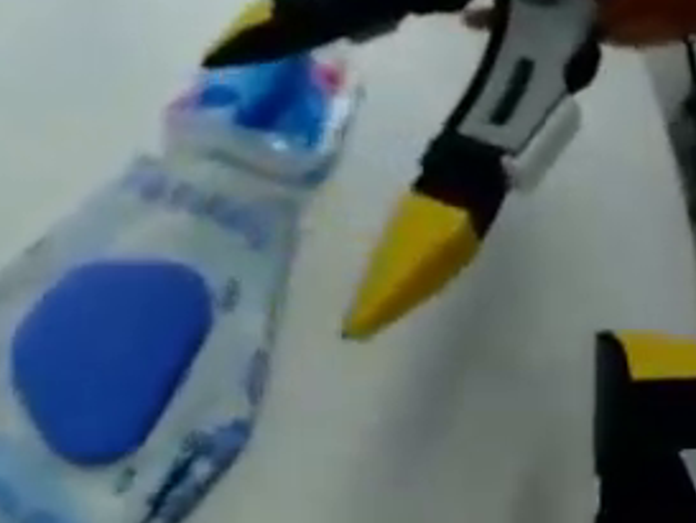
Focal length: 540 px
In this photo, of the point at (192, 276) and the small blue packet located at (274, 105), the one closer to the camera is the point at (192, 276).
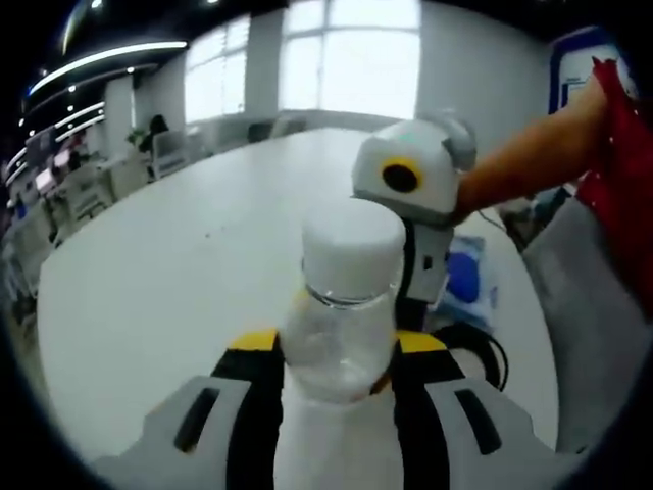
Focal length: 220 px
In this photo, of the point at (201, 284) and the white cap located at (352, 250), the one closer to the camera is the white cap located at (352, 250).
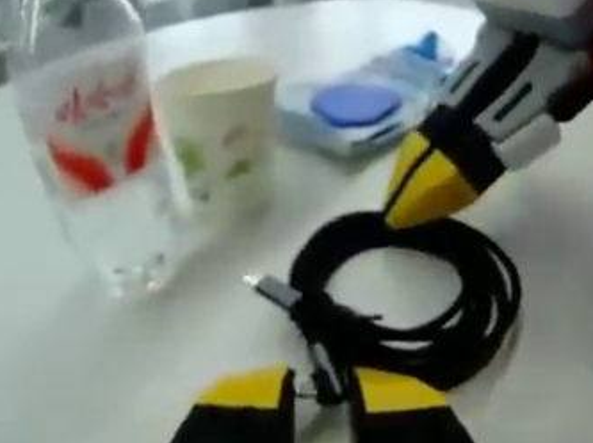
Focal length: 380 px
In this photo, of the white paper cup located at (218, 130) and the point at (335, 95), the one closer to the camera is the white paper cup located at (218, 130).
